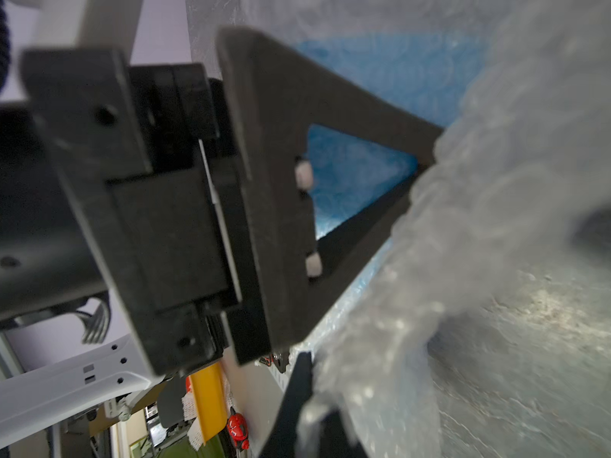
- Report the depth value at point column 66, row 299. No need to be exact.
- Looks like 7 centimetres.
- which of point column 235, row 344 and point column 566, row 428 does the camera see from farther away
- My answer is point column 566, row 428.
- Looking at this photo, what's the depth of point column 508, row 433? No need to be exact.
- Roughly 14 centimetres from the viewpoint.
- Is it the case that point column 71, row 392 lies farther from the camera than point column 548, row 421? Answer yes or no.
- yes
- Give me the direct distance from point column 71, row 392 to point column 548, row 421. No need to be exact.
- Approximately 38 centimetres.
